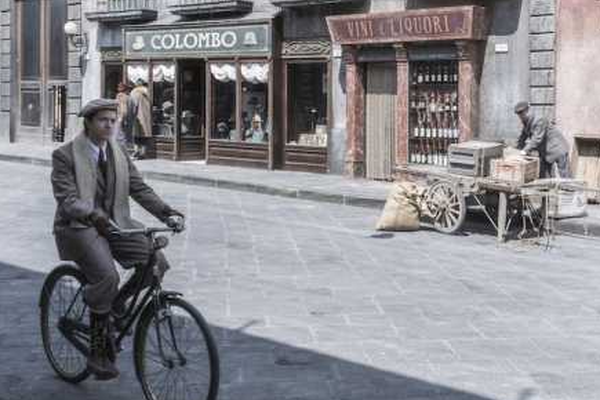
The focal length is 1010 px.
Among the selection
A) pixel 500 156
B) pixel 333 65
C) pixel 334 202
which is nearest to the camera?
pixel 500 156

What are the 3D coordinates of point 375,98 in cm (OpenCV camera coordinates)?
(145, -193, 1934)

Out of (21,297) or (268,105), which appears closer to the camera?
(21,297)

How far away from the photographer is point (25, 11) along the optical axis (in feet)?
92.3

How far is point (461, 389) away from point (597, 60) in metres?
11.2

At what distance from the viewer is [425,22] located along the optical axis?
58.3 ft

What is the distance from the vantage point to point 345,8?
19627 mm

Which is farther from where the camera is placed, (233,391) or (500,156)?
(500,156)

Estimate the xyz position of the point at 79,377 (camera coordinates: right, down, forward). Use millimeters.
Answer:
(-1248, 1003, 5731)

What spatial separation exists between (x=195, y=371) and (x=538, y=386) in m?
2.05

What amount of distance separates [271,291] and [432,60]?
1049 centimetres

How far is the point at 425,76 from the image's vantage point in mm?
18396

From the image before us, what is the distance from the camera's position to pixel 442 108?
59.6 ft

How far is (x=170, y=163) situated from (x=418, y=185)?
10522mm

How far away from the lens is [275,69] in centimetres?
2094

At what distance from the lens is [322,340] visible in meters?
6.79

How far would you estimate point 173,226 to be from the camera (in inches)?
201

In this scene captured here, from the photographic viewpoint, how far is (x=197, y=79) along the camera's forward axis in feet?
76.2

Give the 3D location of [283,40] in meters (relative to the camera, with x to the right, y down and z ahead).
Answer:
(-0.34, -3.28, 20.98)

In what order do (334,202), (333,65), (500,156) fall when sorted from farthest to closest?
(333,65), (334,202), (500,156)

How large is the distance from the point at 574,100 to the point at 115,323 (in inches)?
481

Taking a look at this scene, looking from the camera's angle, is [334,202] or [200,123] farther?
[200,123]

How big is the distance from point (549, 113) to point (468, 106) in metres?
1.59
